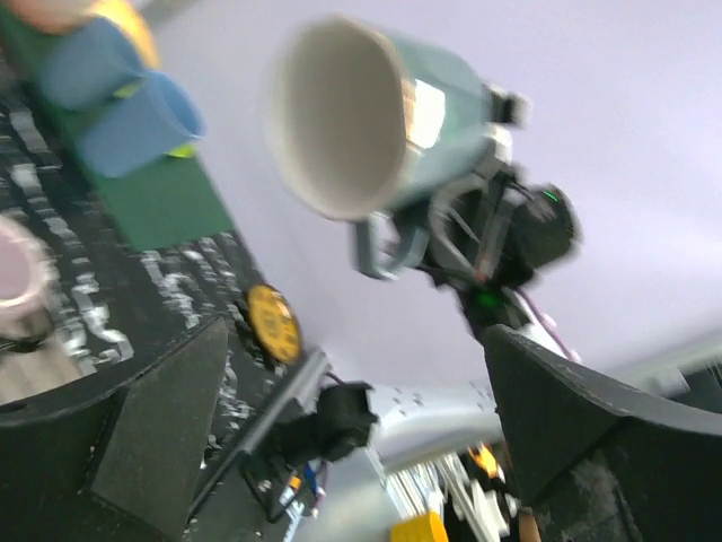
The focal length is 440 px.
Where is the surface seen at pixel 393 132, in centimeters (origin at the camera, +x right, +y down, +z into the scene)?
(1.3, -6.1, 18.7)

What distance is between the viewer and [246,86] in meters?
0.83

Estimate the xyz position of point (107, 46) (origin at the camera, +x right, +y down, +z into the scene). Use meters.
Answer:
(-0.294, -0.263, 0.502)

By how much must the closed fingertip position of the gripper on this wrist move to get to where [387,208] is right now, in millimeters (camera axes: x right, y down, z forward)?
(13, -50, 54)

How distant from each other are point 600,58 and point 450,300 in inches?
19.10

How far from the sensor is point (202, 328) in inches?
5.15

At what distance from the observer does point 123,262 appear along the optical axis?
0.51 m

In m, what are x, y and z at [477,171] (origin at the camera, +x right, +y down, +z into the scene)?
(0.078, -0.071, 0.298)

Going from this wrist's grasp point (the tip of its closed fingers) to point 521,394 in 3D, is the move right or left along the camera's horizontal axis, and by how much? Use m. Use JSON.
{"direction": "right", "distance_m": 0.044}

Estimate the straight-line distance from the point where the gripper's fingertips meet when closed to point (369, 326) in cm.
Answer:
74.3

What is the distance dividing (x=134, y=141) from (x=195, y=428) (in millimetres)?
496

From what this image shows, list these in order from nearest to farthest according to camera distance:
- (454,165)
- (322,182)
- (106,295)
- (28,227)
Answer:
(322,182)
(454,165)
(28,227)
(106,295)

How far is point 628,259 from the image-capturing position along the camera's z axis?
0.78 m

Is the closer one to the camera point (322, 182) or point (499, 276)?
point (322, 182)

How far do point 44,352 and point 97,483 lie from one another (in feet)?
1.23

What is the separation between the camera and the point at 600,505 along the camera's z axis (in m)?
0.08

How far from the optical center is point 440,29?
758mm

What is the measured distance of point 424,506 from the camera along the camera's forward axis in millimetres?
1047

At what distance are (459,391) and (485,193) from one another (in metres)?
0.40

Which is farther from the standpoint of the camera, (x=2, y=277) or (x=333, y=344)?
(x=333, y=344)

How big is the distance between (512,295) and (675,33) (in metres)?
0.60

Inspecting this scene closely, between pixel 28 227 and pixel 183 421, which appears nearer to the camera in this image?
pixel 183 421

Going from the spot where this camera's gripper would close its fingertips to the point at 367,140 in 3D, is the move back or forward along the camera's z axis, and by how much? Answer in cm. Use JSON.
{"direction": "forward", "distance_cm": 5.4}

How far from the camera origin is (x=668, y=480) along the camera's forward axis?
0.202ft

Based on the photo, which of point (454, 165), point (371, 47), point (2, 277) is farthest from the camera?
point (2, 277)

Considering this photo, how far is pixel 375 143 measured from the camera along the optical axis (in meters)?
0.20

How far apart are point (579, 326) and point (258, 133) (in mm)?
710
